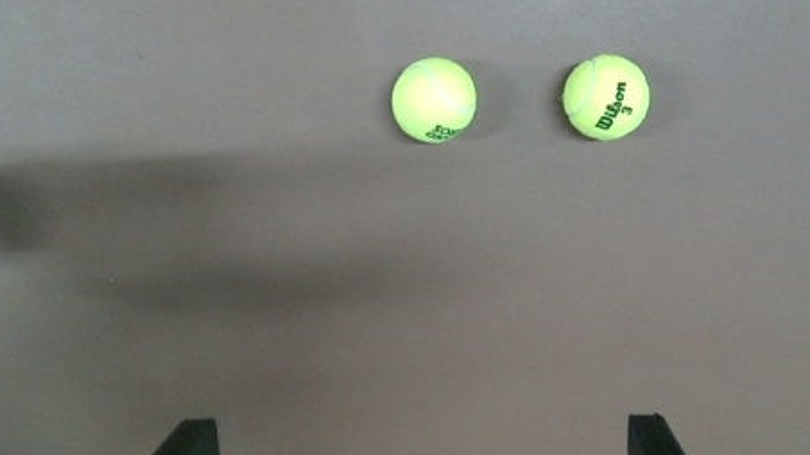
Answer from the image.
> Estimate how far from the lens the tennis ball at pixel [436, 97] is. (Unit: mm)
About 531 mm.
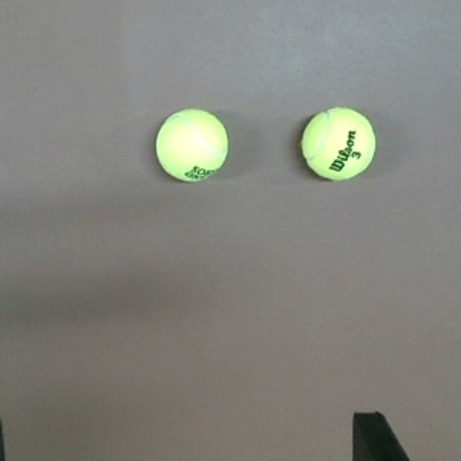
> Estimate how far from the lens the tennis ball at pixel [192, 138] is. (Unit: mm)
About 534 mm.
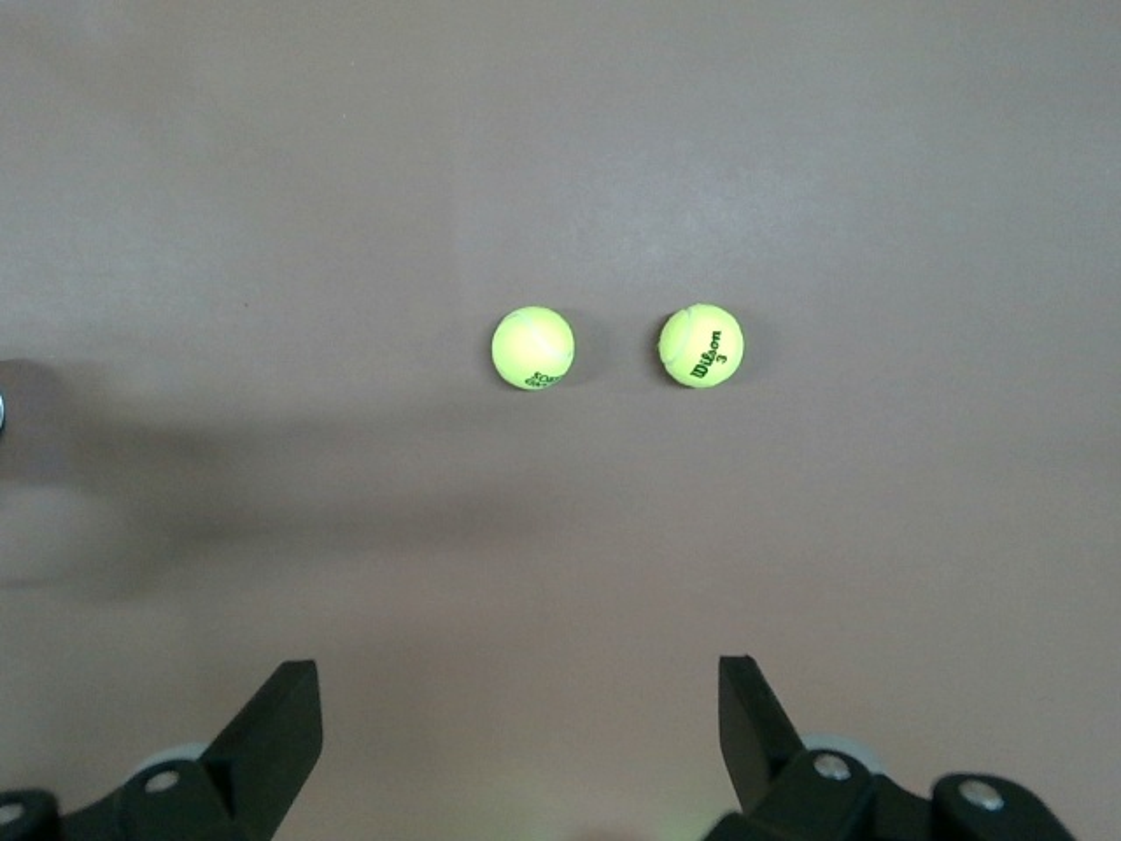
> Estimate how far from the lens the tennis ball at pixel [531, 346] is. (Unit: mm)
About 532 mm.
